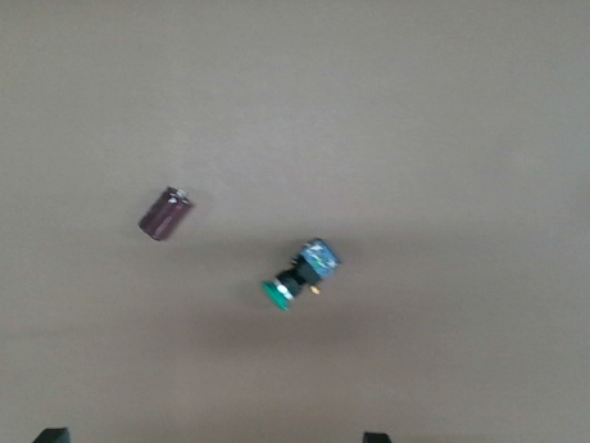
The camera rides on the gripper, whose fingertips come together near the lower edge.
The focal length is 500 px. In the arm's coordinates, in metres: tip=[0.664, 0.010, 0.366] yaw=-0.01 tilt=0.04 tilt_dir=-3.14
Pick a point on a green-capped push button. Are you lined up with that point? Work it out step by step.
Green-capped push button: at (300, 275)
Where the gripper would land: (252, 277)
Offset right in the image ≈ 0.050 m
Offset up in the image ≈ 0.004 m
Image right, in the arm's axes = (cos(yaw), sin(yaw)) = (cos(-0.01), sin(-0.01)) = (1.000, -0.010)
Image up, in the arm's axes = (-sin(yaw), cos(yaw)) = (0.010, 1.000)
Move = offset right × image right + offset up × image up = 0.050 × (1.000, -0.010) + 0.004 × (0.010, 1.000) = (0.050, 0.004) m
Target = tip + move = (0.664, 0.010) + (0.050, 0.004) = (0.714, 0.014) m
Distance to move = √(0.050² + 0.004²) = 0.050 m
Lined up (within 0.02 m)? 0.050 ≥ 0.02, so no
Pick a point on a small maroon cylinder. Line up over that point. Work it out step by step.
Small maroon cylinder: at (166, 212)
Where the gripper would land: (252, 277)
Offset right in the image ≈ -0.085 m
Offset up in the image ≈ 0.069 m
Image right, in the arm's axes = (cos(yaw), sin(yaw)) = (cos(-0.01), sin(-0.01)) = (1.000, -0.010)
Image up, in the arm's axes = (-sin(yaw), cos(yaw)) = (0.010, 1.000)
Move = offset right × image right + offset up × image up = -0.085 × (1.000, -0.010) + 0.069 × (0.010, 1.000) = (-0.084, 0.070) m
Target = tip + move = (0.664, 0.010) + (-0.084, 0.070) = (0.580, 0.080) m
Distance to move = √((-0.084)² + 0.070²) = 0.109 m
Already lined up (within 0.02 m)? 0.109 ≥ 0.02, so no
